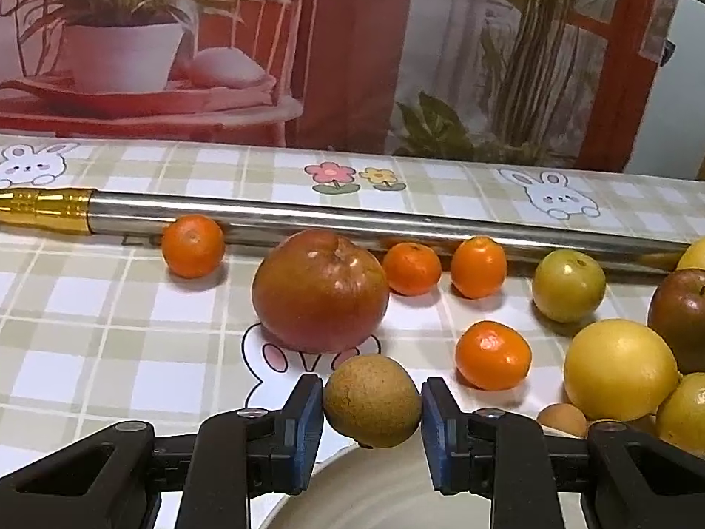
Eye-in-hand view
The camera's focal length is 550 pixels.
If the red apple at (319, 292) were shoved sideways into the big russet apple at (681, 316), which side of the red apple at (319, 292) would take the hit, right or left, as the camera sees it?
right

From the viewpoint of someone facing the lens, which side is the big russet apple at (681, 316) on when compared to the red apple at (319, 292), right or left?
left

